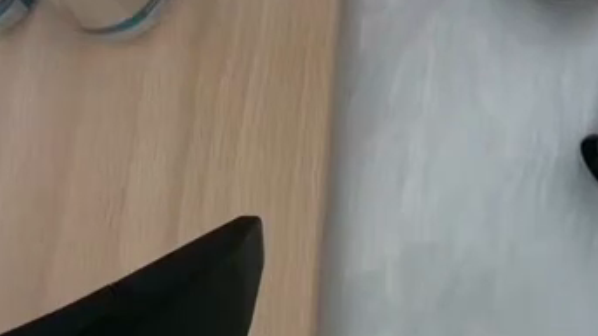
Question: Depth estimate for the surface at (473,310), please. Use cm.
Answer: 26.1 cm.

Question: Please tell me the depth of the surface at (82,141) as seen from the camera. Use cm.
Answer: 26.8 cm.

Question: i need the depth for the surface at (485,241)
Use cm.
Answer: 26.6 cm.

